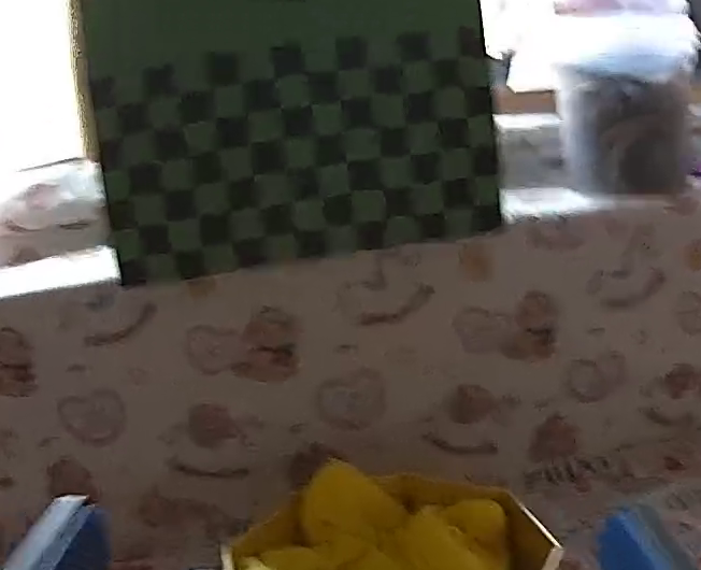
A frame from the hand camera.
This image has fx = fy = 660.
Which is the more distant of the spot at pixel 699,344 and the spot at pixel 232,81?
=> Farther: the spot at pixel 699,344
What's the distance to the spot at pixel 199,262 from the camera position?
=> Somewhere near 279 mm.
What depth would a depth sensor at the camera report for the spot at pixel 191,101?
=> Its depth is about 260 mm.
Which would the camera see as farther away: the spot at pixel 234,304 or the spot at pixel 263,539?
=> The spot at pixel 234,304 is the more distant one.
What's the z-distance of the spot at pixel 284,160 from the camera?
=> Depth: 272 mm.
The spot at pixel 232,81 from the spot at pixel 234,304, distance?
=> 105 mm
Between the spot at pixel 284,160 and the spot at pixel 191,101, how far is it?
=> My estimate is 46 mm.
